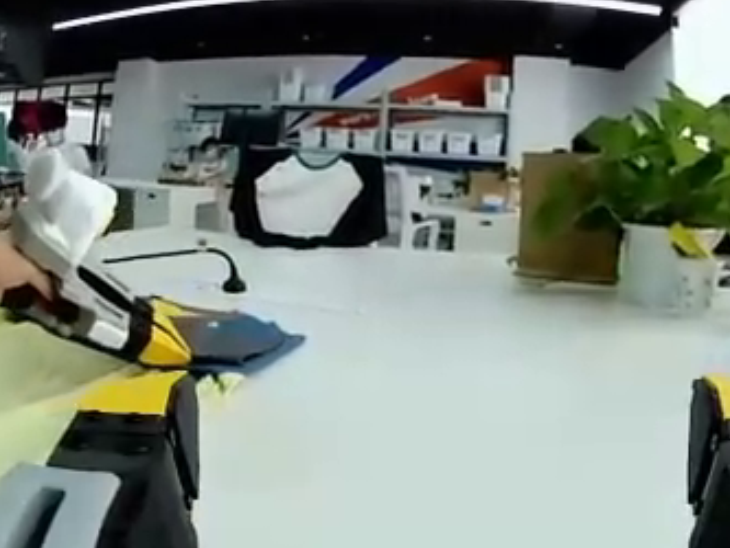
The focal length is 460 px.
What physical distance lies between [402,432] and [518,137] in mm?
5075

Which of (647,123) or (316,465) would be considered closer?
(316,465)

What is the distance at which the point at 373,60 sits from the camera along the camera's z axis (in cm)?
507.2

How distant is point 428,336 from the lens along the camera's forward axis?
1.764ft

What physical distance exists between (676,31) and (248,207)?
13.519 feet

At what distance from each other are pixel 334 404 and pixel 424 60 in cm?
532.3

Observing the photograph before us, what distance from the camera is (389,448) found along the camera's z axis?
11.94 inches

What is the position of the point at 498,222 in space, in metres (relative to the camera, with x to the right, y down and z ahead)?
(0.867, -0.326, 2.912)

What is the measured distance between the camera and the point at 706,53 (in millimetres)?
2631

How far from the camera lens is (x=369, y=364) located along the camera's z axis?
0.450 metres

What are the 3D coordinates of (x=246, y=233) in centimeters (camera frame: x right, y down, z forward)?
(-33.7, -10.4, 128.4)

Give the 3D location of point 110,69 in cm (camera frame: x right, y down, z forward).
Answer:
(-387.1, -269.3, 557.5)

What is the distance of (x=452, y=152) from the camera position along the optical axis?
4.977 meters

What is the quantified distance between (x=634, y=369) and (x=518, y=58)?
5255 millimetres

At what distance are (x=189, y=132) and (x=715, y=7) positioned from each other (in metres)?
5.965

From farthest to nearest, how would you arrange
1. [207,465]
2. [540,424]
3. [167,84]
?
1. [167,84]
2. [540,424]
3. [207,465]

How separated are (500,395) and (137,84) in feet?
21.959

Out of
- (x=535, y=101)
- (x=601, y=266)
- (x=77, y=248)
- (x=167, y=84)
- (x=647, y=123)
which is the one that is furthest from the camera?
(x=167, y=84)

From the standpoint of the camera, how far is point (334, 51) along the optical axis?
513.7 cm

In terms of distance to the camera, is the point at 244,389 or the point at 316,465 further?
the point at 244,389

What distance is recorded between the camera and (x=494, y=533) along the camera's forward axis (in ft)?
0.696

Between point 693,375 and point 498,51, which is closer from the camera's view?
point 693,375

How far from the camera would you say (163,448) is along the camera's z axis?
8.4cm
